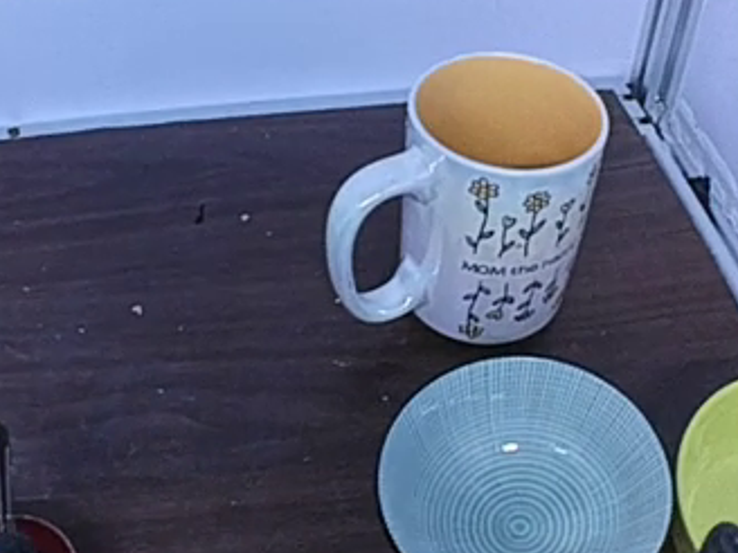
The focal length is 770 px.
Which one is more distant from the lens: the spot at 149,10 or the blue bowl at 527,484?
Answer:
the spot at 149,10
What's the depth to the spot at 95,203?
Answer:
0.446 metres
Which is farther from the spot the photo was taken from, the spot at 349,365 or the orange-lined mug at 507,196?
Answer:
the spot at 349,365
Distance of the spot at 208,437 from camera < 0.7 metres? Write 1 for yes and 0 for no.
Answer:
1
